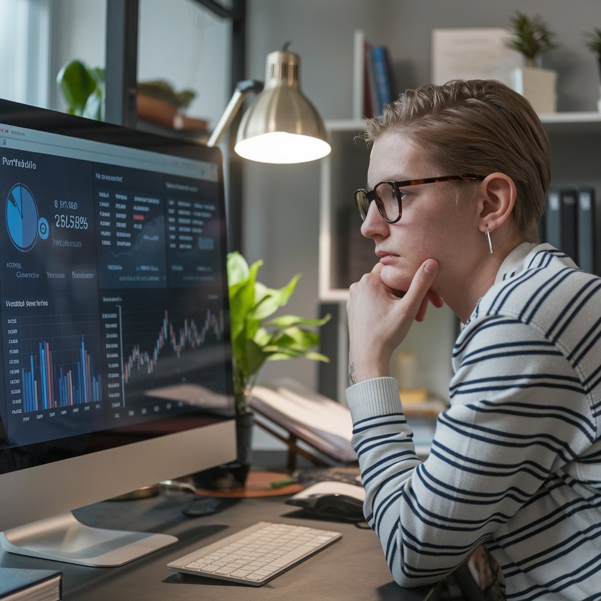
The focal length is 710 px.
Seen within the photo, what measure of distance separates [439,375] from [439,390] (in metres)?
0.05

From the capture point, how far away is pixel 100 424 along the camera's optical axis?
91 cm

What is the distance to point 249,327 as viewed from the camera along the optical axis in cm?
148

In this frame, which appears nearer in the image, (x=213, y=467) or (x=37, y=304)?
(x=37, y=304)

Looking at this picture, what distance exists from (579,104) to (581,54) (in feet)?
0.52

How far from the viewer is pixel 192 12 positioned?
2246 millimetres

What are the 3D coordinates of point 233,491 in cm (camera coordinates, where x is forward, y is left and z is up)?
(128, 12, -35)

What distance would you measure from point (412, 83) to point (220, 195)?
1345 millimetres

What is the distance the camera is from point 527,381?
0.71m

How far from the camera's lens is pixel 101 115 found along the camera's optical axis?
4.85 feet

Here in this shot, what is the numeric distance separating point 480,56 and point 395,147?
4.82ft

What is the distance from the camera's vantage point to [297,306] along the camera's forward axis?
94.2 inches

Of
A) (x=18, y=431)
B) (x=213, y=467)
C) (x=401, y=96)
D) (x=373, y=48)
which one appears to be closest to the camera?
(x=18, y=431)

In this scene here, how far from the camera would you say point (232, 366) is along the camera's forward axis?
1228 mm

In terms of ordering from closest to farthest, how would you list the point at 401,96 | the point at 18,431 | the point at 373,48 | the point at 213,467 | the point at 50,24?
the point at 18,431 < the point at 401,96 < the point at 213,467 < the point at 50,24 < the point at 373,48

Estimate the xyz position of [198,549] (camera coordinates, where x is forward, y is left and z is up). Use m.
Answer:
(0.93, 0.14, -0.33)

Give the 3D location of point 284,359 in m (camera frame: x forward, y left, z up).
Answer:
(2.41, 0.06, -0.20)

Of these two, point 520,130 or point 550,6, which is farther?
point 550,6

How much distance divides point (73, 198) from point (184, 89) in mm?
1516

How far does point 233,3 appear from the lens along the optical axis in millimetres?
2365

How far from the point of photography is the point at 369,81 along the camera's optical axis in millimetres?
2154

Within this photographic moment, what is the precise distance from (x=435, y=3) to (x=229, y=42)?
0.69 metres
